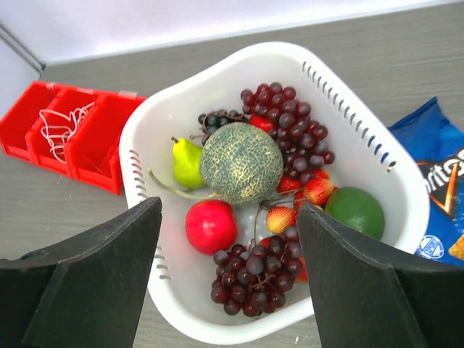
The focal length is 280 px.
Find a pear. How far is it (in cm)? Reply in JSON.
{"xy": [185, 152], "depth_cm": 42.7}
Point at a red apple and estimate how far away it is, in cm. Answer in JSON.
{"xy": [212, 228], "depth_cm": 36.9}
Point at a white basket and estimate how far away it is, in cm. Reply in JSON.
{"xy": [373, 163], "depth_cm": 29.4}
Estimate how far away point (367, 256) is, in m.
0.079
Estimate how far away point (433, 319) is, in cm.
5.5
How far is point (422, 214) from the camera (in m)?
0.246
